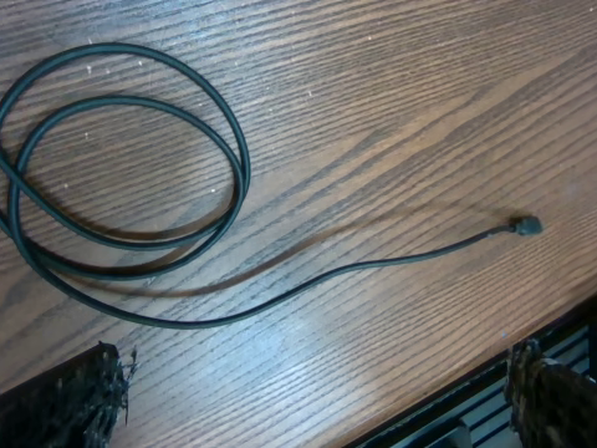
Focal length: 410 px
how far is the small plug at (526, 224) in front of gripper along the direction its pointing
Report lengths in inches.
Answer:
7.1 inches
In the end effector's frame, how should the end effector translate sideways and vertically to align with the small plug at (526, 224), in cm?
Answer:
Right by 14.2 centimetres, then down by 5.0 centimetres
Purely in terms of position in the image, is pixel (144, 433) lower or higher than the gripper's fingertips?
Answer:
Lower
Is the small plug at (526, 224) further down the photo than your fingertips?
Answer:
No
